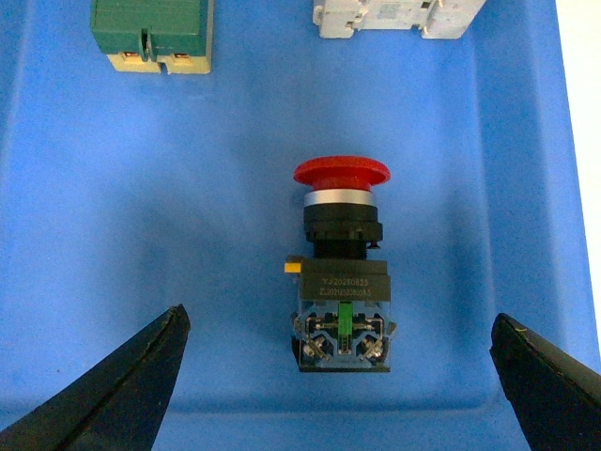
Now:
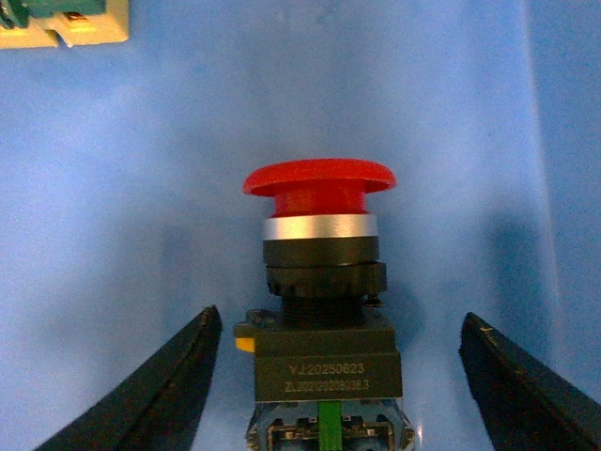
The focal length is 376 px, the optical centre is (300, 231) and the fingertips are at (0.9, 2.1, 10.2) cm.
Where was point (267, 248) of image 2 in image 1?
[307, 211]
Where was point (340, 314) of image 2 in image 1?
[354, 251]
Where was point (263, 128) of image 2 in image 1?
[297, 138]
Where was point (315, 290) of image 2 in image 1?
[339, 235]
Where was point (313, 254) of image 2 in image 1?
[338, 212]
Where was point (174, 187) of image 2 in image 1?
[233, 174]
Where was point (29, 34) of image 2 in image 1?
[145, 64]
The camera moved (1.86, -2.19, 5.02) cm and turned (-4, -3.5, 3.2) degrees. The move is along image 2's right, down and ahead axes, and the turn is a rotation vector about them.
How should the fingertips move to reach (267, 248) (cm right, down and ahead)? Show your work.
Same point in image 1: (307, 211)
Lens distortion: small
Without the rotation = (307, 211) rotated by (4, 3.5, -3.2) degrees = (328, 183)
Parallax in y = 183 - 248 = -65 px
Pixels from centre = 183 - 231 = -48 px
Depth = (focal length * move down - pixels from centre * move ahead) / parallax = (376 * (-2.19) - (-48) * 5.02) / (-65) = (-823.44 - (-240.96)) / (-65) = -582.48 / (-65) = 9.0 cm
Right of the camera = (x - centre x) * depth / focal length = (267 - 300) * 9.0 / 376 = -0.8 cm
Down from the camera = (y - centre y) * depth / focal length = (248 - 231) * 9.0 / 376 = 0.4 cm
Offset = (right, down, depth) - fingertips = (-0.8, 0.4, 9.0) - (0.9, 2.1, 10.2) = (-1.7, -1.7, -1.2) cm
Between the fingers? no
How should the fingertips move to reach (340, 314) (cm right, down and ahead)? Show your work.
Same point in image 1: (354, 251)
Lens distortion: small
Without the rotation = (354, 251) rotated by (4, 3.5, -3.2) degrees = (378, 221)
Parallax in y = 221 - 314 = -93 px
Pixels from centre = 221 - 231 = -10 px
Depth = (focal length * move down - pixels from centre * move ahead) / parallax = (376 * (-2.19) - (-10) * 5.02) / (-93) = (-823.44 - (-50.2)) / (-93) = -773.24 / (-93) = 8.3 cm
Right of the camera = (x - centre x) * depth / focal length = (340 - 300) * 8.3 / 376 = 0.9 cm
Down from the camera = (y - centre y) * depth / focal length = (314 - 231) * 8.3 / 376 = 1.8 cm
Offset = (right, down, depth) - fingertips = (0.9, 1.8, 8.3) - (0.9, 2.1, 10.2) = (0.0, -0.3, -1.9) cm
Between the fingers? maybe
